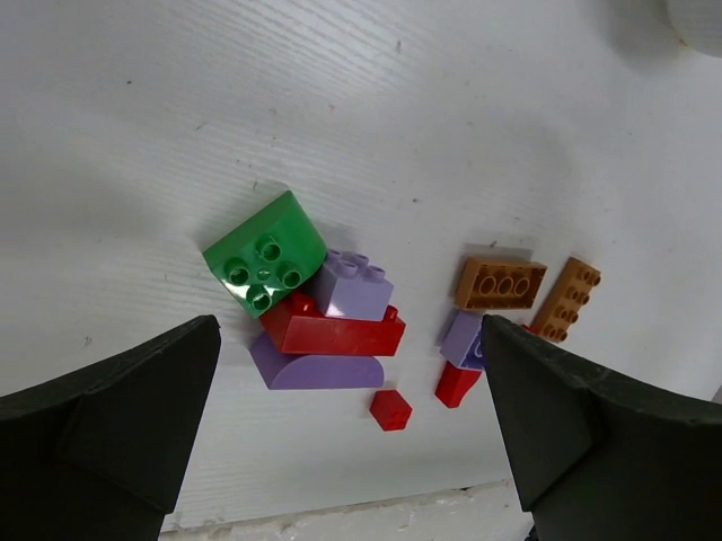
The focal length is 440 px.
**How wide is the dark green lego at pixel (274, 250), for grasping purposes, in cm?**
It's about 4.6 centimetres across.

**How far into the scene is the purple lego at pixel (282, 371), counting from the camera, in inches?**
Depth: 7.7 inches.

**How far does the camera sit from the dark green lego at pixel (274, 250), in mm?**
The depth is 182 millimetres.

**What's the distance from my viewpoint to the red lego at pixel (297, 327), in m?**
Maybe 0.189 metres.

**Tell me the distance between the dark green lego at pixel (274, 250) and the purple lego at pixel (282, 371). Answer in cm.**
Just about 5.4 centimetres.

